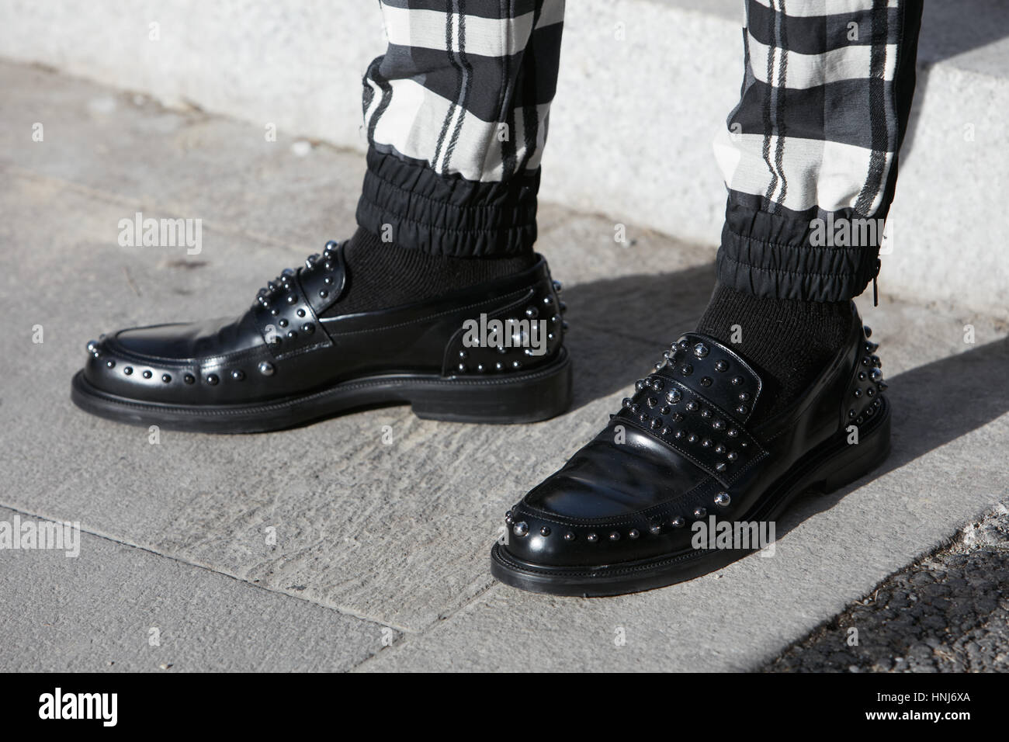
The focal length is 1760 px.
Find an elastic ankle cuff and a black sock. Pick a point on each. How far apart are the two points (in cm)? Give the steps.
Elastic ankle cuff: pixel (448, 209), depth ≈ 99.6 cm
Black sock: pixel (412, 274), depth ≈ 101.9 cm
Offset across the image ≈ 4.2 cm
Depth offset = 101.9 - 99.6 = 2.3 cm
Total distance = sqrt(offset across the image^2 + depth offset^2) = sqrt(4.2^2 + 2.3^2) = 4.8 cm
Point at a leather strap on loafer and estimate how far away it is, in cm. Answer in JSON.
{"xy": [699, 406], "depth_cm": 91.1}
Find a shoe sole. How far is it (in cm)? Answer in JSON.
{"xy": [353, 397], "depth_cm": 104.6}
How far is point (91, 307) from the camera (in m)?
1.192
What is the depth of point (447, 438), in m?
1.038
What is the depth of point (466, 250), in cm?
100.9
